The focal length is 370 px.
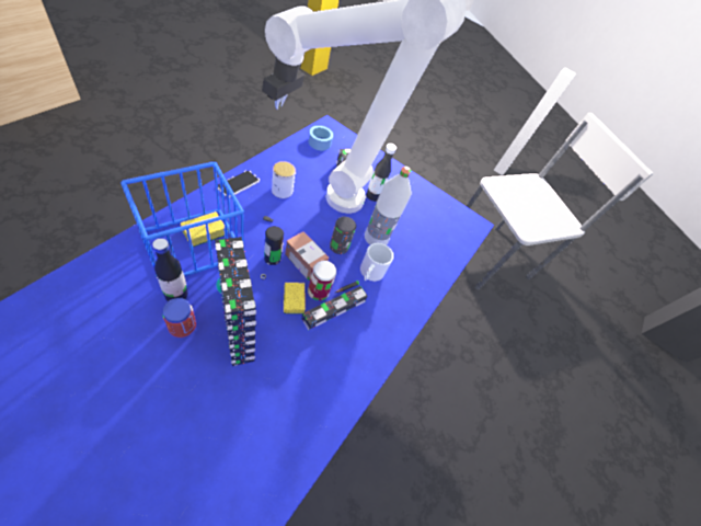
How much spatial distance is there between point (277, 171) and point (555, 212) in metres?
1.473

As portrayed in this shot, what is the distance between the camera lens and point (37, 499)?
0.725m

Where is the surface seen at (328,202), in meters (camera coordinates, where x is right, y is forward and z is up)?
(-0.081, 1.344, 0.221)

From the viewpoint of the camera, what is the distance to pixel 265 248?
109.0 centimetres

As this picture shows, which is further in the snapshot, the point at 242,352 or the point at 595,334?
the point at 595,334

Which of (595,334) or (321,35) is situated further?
(595,334)

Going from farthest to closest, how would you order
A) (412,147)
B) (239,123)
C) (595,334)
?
1. (412,147)
2. (239,123)
3. (595,334)

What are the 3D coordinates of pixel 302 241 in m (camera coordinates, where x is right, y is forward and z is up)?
(-0.146, 1.132, 0.065)

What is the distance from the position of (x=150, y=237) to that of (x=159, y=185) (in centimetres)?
134.9

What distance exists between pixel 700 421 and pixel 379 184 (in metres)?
2.125

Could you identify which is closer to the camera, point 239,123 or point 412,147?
point 239,123

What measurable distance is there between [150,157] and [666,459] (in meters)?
3.097

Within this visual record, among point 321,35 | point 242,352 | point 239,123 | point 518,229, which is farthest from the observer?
point 239,123

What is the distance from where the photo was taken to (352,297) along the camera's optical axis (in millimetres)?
1102

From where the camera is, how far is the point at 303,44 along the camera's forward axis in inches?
40.54

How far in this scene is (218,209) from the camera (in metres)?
1.207

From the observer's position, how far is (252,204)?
1.270 meters

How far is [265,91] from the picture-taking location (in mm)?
1159

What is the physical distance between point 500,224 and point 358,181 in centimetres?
147.6

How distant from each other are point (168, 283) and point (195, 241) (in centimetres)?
21.8

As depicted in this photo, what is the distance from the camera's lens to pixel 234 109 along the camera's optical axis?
255.5cm

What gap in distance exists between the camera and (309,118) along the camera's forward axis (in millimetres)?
2676

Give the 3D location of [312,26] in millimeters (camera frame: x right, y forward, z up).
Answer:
(-100, 977, 622)
